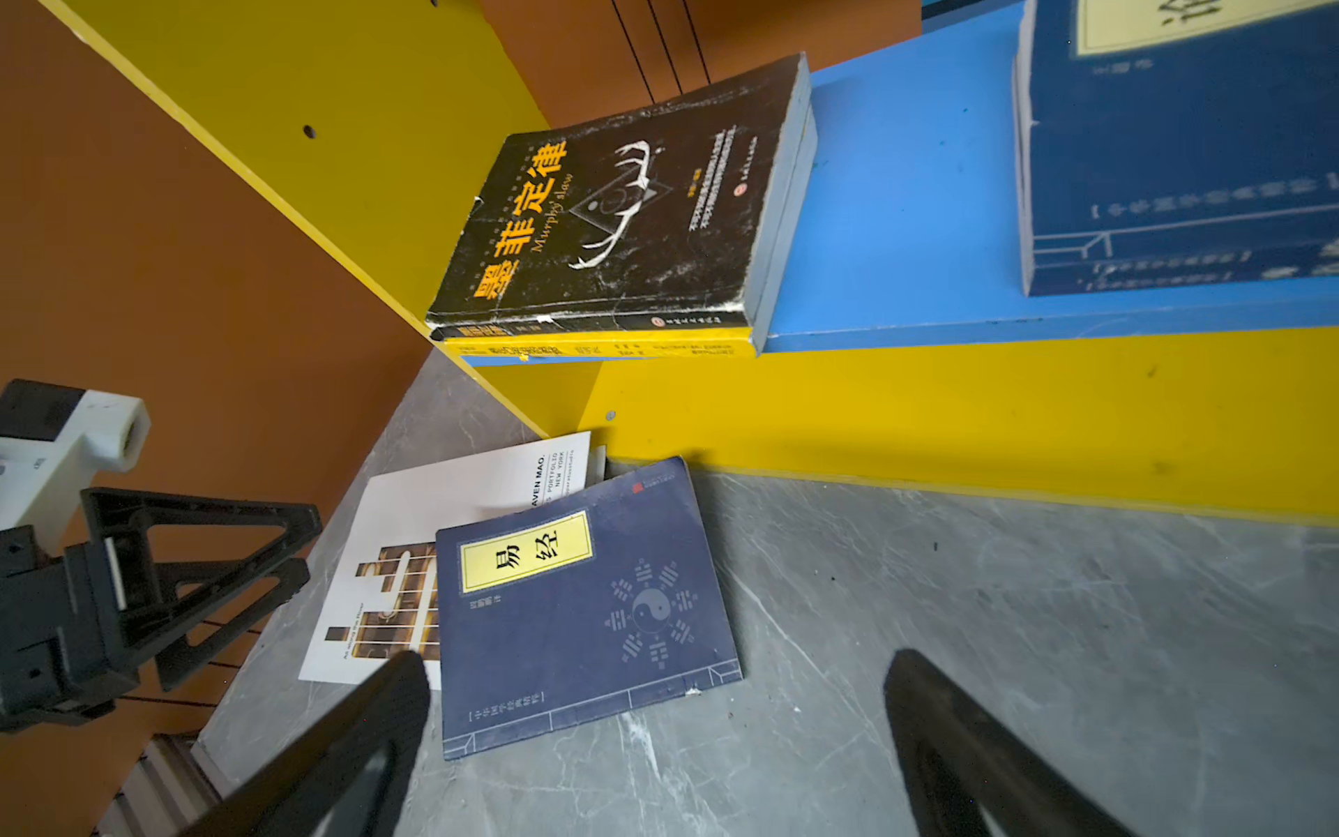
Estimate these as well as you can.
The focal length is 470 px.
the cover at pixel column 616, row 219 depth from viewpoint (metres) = 0.249
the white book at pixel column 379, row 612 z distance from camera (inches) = 15.5
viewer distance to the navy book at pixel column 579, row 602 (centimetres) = 30.5
